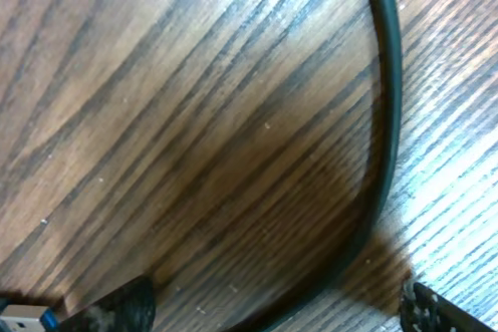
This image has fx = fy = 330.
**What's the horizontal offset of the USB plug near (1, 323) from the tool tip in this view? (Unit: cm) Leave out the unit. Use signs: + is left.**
8

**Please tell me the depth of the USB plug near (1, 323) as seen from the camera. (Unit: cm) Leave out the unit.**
9

